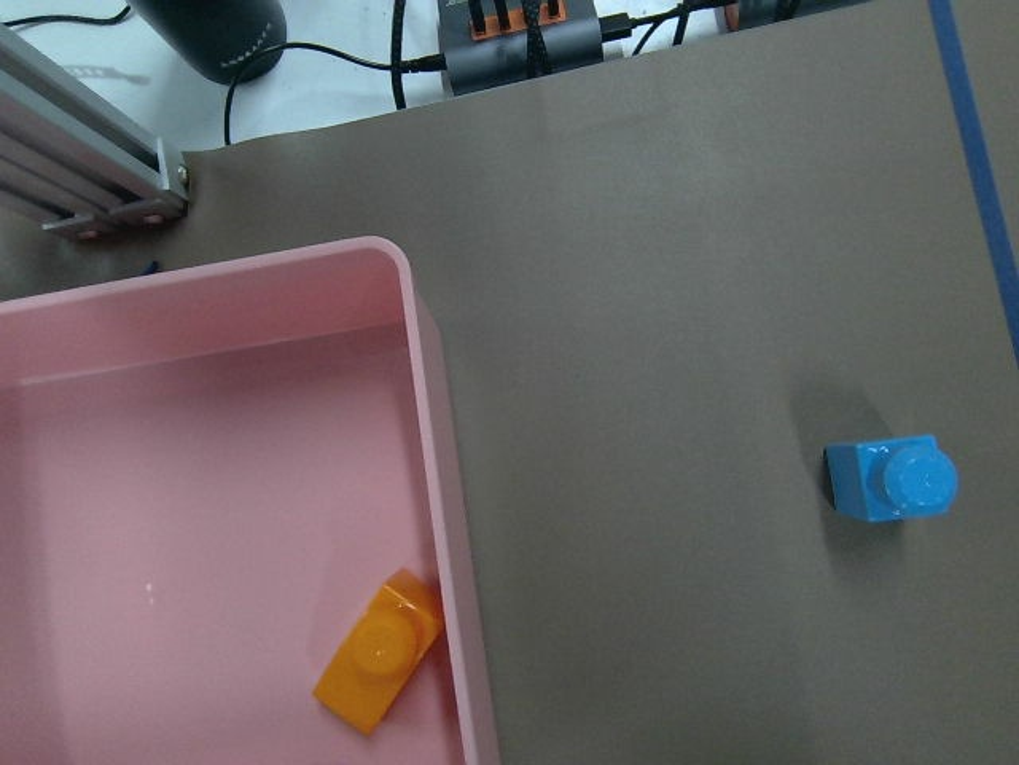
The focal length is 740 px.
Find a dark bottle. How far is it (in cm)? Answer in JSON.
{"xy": [217, 32], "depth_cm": 43.8}
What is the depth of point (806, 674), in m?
0.325
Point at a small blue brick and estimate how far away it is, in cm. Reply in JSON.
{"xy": [897, 478], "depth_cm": 27.7}
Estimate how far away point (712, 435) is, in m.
0.338
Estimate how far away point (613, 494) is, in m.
0.339
